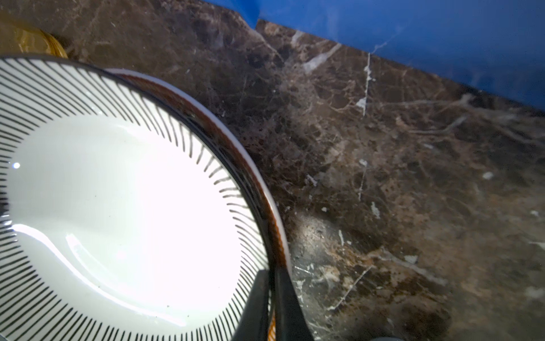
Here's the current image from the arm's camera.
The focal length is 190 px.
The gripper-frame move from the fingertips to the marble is 7.4cm to the right, 4.2cm up and 3.7cm forward.
